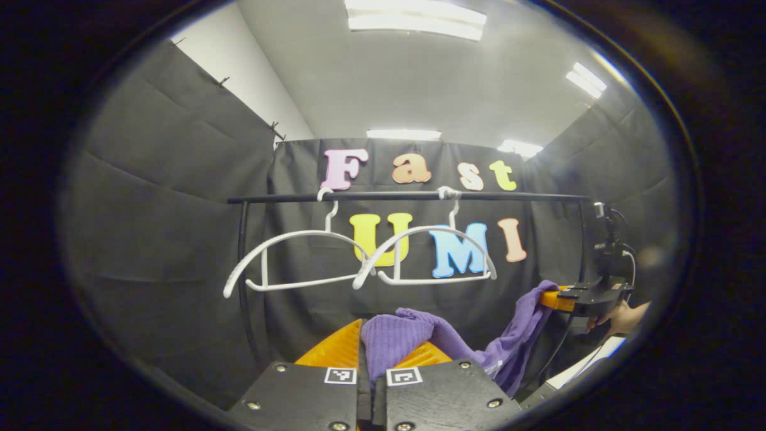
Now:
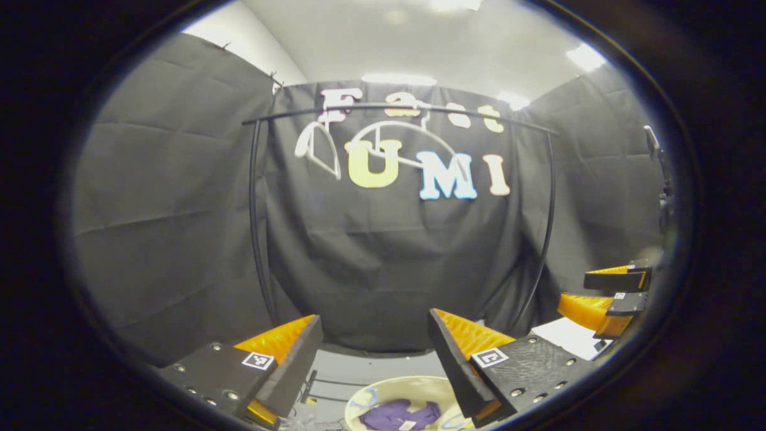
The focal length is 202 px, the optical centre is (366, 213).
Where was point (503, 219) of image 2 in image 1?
[520, 286]
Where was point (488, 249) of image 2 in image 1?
[502, 316]
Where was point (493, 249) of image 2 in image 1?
[507, 316]
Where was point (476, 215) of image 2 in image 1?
[492, 287]
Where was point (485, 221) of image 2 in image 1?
[502, 292]
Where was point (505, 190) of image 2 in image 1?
[522, 255]
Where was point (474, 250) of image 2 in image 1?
[489, 321]
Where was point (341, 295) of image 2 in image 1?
hidden
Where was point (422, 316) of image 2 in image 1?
hidden
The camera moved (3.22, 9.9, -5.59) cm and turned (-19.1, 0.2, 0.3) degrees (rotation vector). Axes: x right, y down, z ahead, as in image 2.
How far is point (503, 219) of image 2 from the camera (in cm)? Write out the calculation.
In image 1: (520, 286)
Lens distortion: too large to triangulate
Depth by eye ~ 93.5 cm
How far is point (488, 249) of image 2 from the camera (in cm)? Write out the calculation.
In image 1: (502, 316)
Lens distortion: too large to triangulate
Depth by eye ~ 90.5 cm
